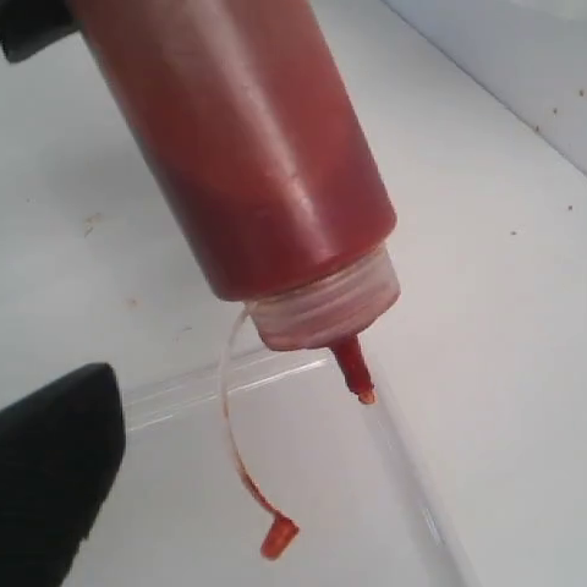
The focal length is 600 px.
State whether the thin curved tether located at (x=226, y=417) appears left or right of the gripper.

left

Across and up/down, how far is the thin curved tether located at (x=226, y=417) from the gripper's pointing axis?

left by 72 mm / down by 120 mm

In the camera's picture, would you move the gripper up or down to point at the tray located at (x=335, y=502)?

down

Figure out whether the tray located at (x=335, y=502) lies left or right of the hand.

left

